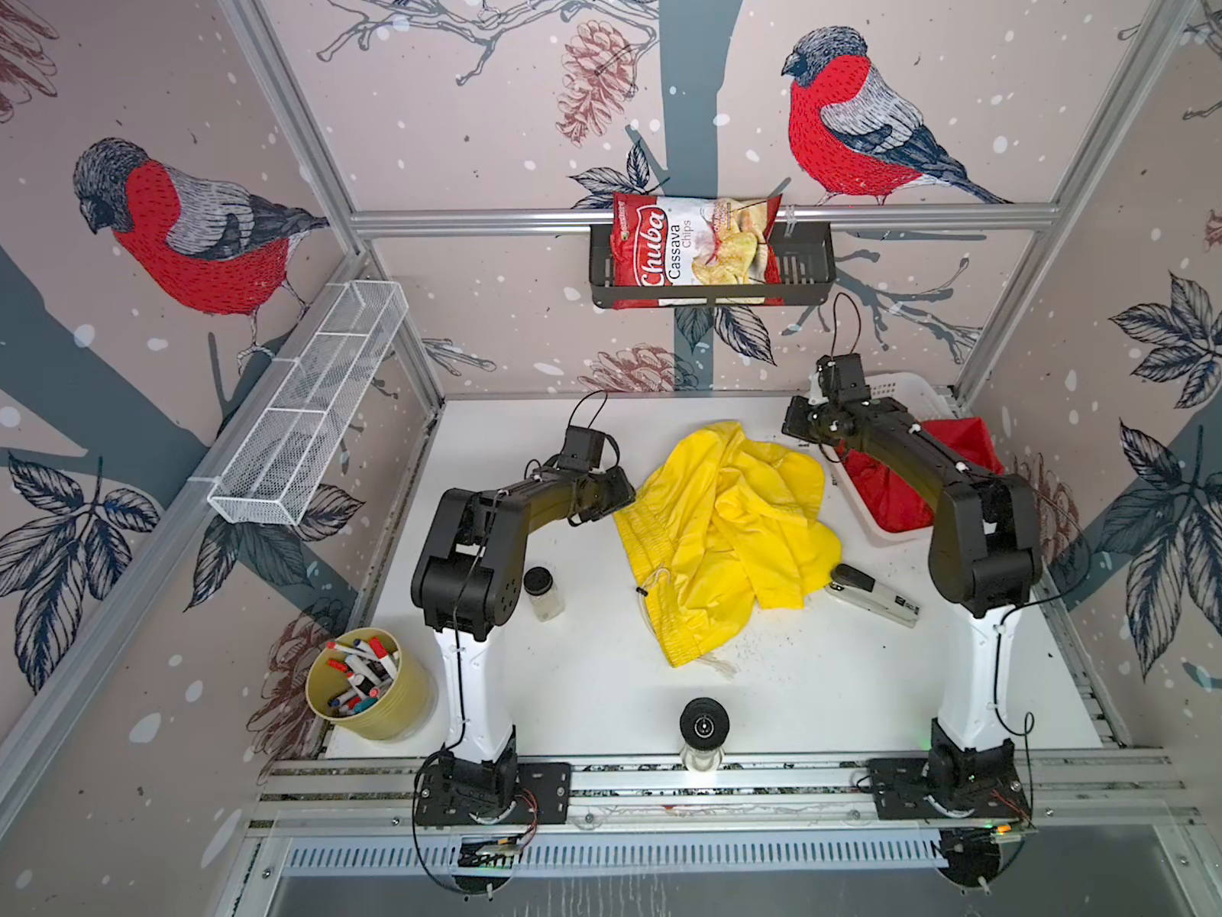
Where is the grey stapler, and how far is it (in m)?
(845, 581), 0.904 m
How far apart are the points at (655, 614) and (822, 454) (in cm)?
37.9
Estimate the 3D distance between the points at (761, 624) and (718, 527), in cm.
17.8
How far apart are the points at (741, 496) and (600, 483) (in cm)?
25.1
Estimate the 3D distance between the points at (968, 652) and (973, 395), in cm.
81.9
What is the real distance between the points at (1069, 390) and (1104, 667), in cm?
45.3
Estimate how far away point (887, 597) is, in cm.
89.0
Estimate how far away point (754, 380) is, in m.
1.279
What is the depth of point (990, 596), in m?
0.595
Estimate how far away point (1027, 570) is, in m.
0.571
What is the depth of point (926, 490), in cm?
63.5
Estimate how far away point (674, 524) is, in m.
0.982
